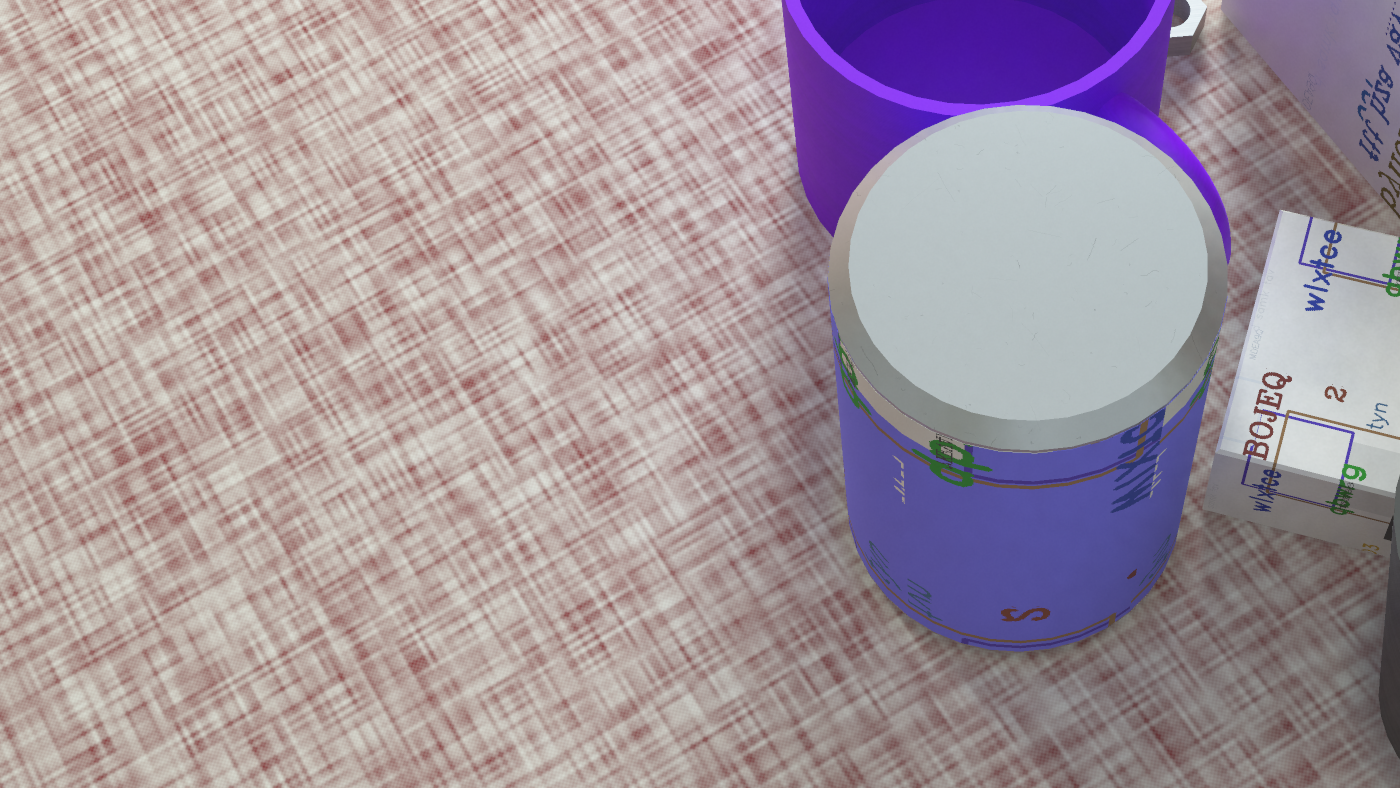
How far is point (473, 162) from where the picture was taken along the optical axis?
604mm

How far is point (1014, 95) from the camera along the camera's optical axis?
1.950ft

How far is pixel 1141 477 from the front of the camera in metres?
0.465

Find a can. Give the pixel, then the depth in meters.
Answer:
(1022,370), 0.442 meters

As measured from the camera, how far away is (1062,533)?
0.473 metres

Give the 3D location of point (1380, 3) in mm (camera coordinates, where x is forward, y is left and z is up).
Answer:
(530, -148, 85)

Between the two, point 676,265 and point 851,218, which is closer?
point 851,218

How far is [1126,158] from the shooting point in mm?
460

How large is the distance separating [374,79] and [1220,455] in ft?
0.774

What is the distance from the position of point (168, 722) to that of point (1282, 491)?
25.0cm

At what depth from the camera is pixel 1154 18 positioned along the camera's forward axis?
1.686 ft

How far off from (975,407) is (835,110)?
0.370 ft

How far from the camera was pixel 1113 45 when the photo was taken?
59.3cm

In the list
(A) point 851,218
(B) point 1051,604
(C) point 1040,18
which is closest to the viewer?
(A) point 851,218

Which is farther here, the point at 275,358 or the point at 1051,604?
the point at 275,358

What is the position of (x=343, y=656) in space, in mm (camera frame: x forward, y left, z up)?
(548, 80, -59)

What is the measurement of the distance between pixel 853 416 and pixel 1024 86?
0.499 ft

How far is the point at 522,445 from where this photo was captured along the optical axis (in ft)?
1.863
